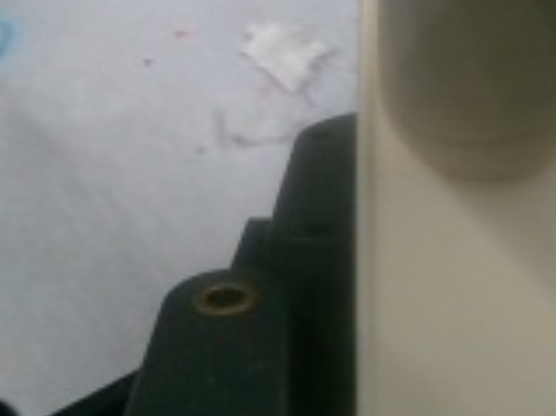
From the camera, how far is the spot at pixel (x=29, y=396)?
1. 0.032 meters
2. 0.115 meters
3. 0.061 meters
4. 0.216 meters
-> 4
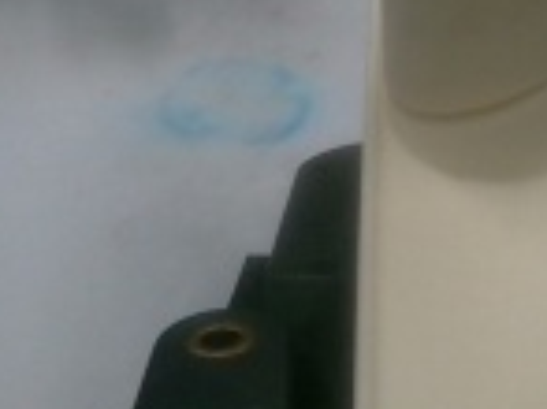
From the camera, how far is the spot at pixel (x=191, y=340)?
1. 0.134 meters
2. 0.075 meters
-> 2
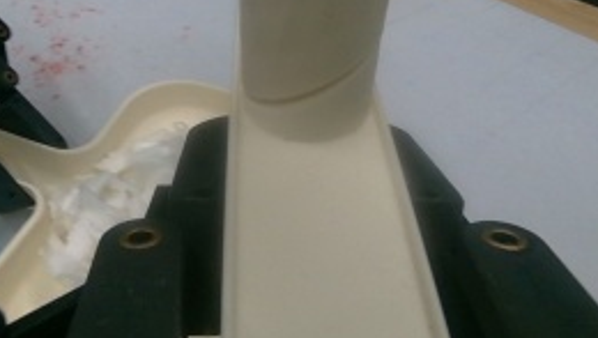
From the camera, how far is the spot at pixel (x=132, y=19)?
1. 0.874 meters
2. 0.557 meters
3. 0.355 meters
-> 3
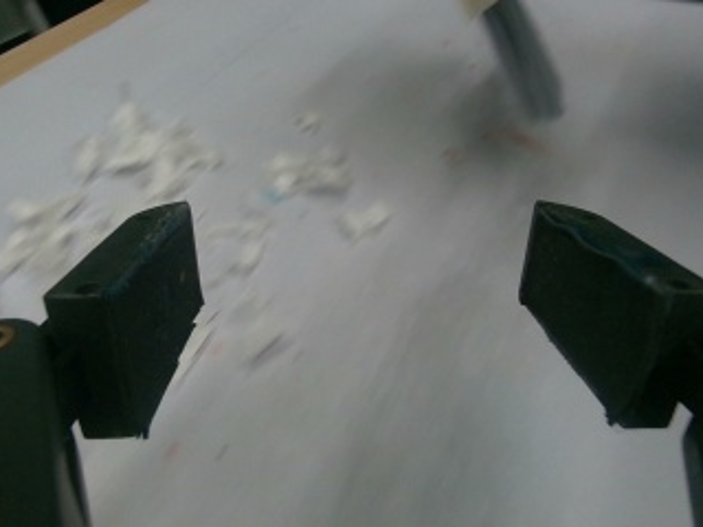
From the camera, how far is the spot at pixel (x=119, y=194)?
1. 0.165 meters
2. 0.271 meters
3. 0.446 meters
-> 2
